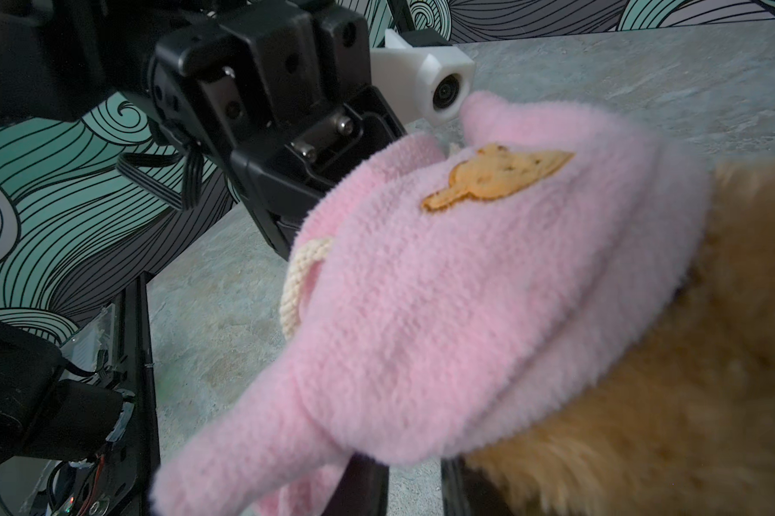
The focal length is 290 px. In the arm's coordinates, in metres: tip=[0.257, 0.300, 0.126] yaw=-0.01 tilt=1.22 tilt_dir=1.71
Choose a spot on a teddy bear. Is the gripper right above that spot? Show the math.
Teddy bear: pixel (575, 237)
Spot straight below the gripper: (482, 471)
Error right in the picture ≈ 0.053 m
Error up in the picture ≈ 0.015 m
Picture right, in the arm's axes = (cos(yaw), sin(yaw)) = (cos(-0.01), sin(-0.01)) = (1.000, -0.010)
Picture up, in the arm's axes = (-sin(yaw), cos(yaw)) = (0.010, 1.000)
Move = error right × picture right + error up × picture up = 0.053 × (1.000, -0.010) + 0.015 × (0.010, 1.000) = (0.053, 0.014) m
Goal = tip + move = (0.257, 0.300) + (0.053, 0.014) = (0.310, 0.314) m
Length of the move = √(0.053² + 0.014²) = 0.055 m
Lined up (within 0.02 m)? 0.055 ≥ 0.02, so no
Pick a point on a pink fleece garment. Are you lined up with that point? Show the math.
Pink fleece garment: pixel (472, 310)
Spot straight below the gripper: (482, 471)
Error right in the picture ≈ 0.031 m (measured in the arm's xy plane; from this camera angle, the point appears left of the landing spot)
Error up in the picture ≈ 0.005 m
Picture right, in the arm's axes = (cos(yaw), sin(yaw)) = (cos(-0.01), sin(-0.01)) = (1.000, -0.010)
Picture up, in the arm's axes = (-sin(yaw), cos(yaw)) = (0.010, 1.000)
Move = error right × picture right + error up × picture up = 0.031 × (1.000, -0.010) + 0.005 × (0.010, 1.000) = (0.031, 0.005) m
Goal = tip + move = (0.257, 0.300) + (0.031, 0.005) = (0.288, 0.305) m
Length of the move = √(0.031² + 0.005²) = 0.031 m
Lined up (within 0.02 m)? 0.031 ≥ 0.02, so no
